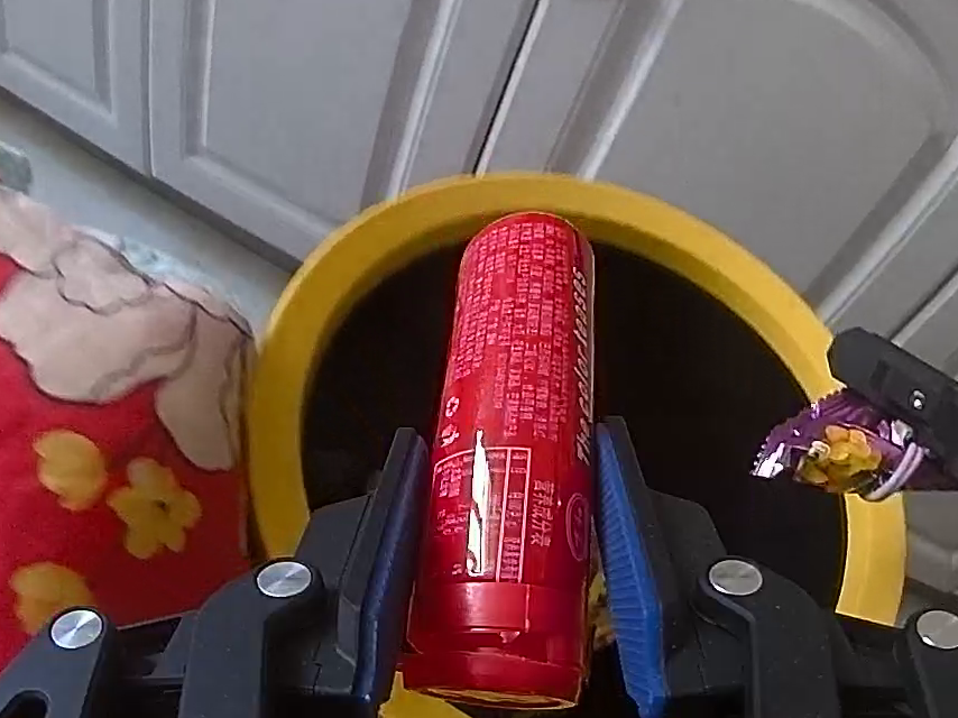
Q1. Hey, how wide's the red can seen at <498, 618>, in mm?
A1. A gripper closing on the red can seen at <498, 618> needs an opening of about 26 millimetres.

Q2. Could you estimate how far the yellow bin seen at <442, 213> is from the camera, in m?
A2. Looking through the camera, the yellow bin seen at <442, 213> is about 0.300 metres away.

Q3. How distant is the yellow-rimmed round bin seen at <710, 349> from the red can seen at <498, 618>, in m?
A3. As the crow flies, the red can seen at <498, 618> to the yellow-rimmed round bin seen at <710, 349> is 0.283 metres.

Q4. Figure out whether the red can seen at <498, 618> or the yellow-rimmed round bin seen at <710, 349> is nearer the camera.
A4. Of the red can seen at <498, 618> and the yellow-rimmed round bin seen at <710, 349>, the one nearer the lens is the red can.

